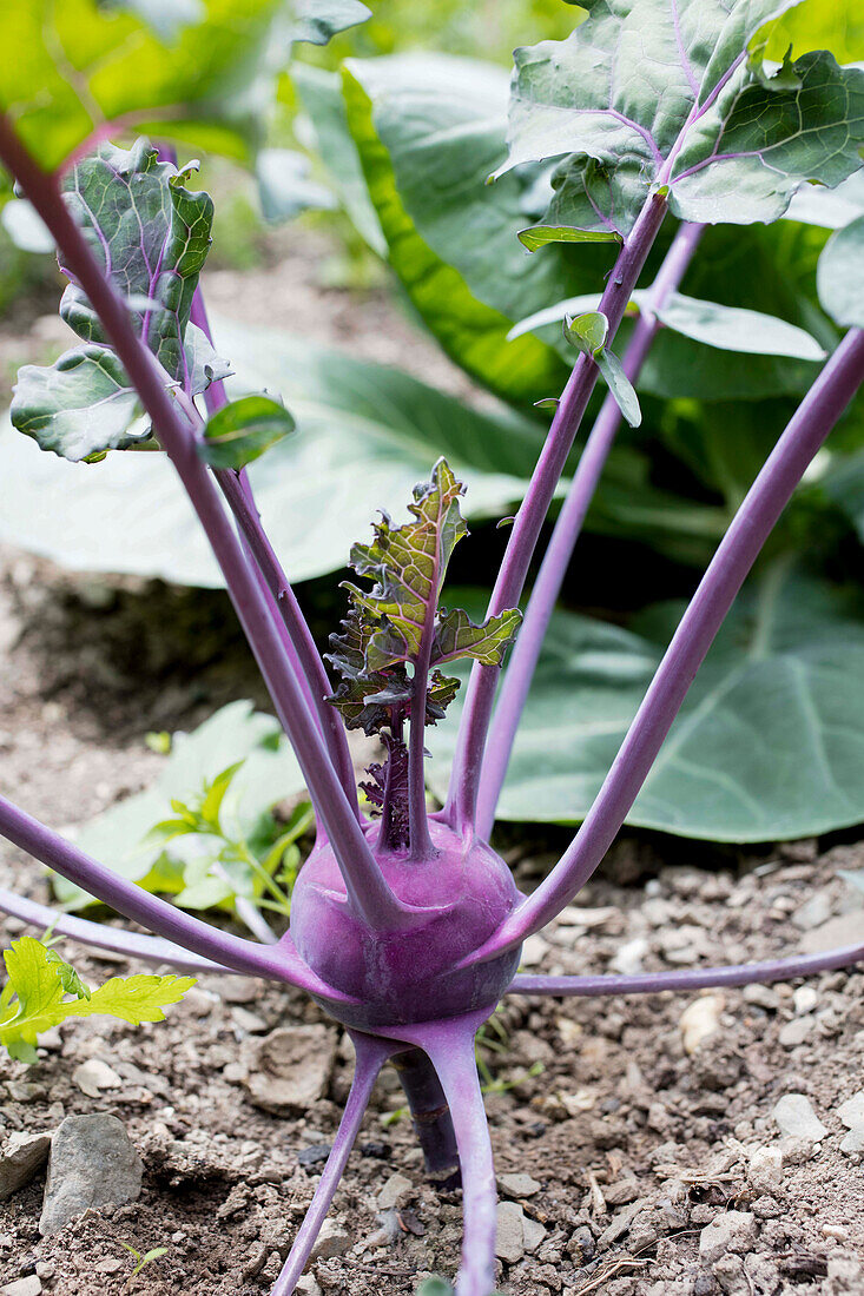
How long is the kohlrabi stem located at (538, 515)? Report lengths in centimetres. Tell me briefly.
17.9 cm end to end.

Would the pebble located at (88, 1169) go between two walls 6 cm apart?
Yes

